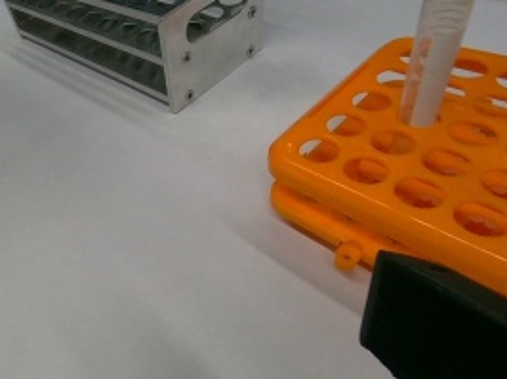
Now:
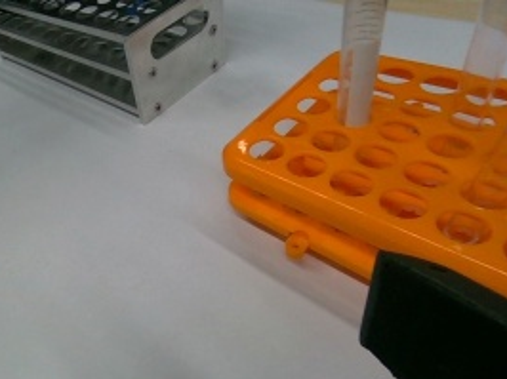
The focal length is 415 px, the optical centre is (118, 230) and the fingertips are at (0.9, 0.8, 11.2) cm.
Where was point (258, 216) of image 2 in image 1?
[302, 220]
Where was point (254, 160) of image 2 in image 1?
[306, 162]
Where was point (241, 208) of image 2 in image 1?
[283, 211]
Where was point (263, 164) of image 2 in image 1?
[317, 167]
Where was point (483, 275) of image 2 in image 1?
out of view
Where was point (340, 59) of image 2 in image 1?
[410, 48]
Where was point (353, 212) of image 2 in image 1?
[421, 225]
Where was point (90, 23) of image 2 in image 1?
[121, 2]
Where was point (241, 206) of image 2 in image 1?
[283, 209]
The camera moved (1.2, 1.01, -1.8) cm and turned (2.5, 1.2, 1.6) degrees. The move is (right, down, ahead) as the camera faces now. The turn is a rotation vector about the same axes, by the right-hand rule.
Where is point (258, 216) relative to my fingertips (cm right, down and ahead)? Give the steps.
Same point in image 1: (302, 220)
Lens distortion: small
With the camera's turn undone = (302, 220) rotated by (-2.5, -1.2, -1.6) degrees = (292, 233)
Parallax in x = 292 − 258 = 34 px
Pixels from centre = 292 − 118 = 174 px
Depth = (focal length × move right − pixels from centre × move ahead) / parallax = (415 × 1.2 − 174 × (-1.8)) / 34 = (498 − (-313.2)) / 34 = 811.2 / 34 = 23.9 cm
Right of the camera = (x − centre x) × depth / focal length = (258 − 118) × 23.9 / 415 = 8.1 cm
Down from the camera = (y − centre y) × depth / focal length = (216 − 230) × 23.9 / 415 = -0.8 cm
From the fingertips = (right, down, depth) − fingertips = (8.1, -0.8, 23.9) − (0.9, 0.8, 11.2) = (7.2, -1.6, 12.7) cm
Would the fingertips close on that exact spot? no
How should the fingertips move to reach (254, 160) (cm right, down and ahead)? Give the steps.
Same point in image 1: (306, 162)
Lens distortion: small
With the camera's turn undone = (306, 162) rotated by (-2.5, -1.2, -1.6) degrees = (293, 176)
Parallax in x = 293 − 254 = 39 px
Pixels from centre = 293 − 118 = 175 px
Depth = (focal length × move right − pixels from centre × move ahead) / parallax = (415 × 1.2 − 175 × (-1.8)) / 39 = (498 − (-315)) / 39 = 813 / 39 = 20.8 cm
Right of the camera = (x − centre x) × depth / focal length = (254 − 118) × 20.8 / 415 = 6.8 cm
Down from the camera = (y − centre y) × depth / focal length = (160 − 230) × 20.8 / 415 = -3.5 cm
From the fingertips = (right, down, depth) − fingertips = (6.8, -3.5, 20.8) − (0.9, 0.8, 11.2) = (5.9, -4.3, 9.6) cm
Would the fingertips close on that exact spot? no
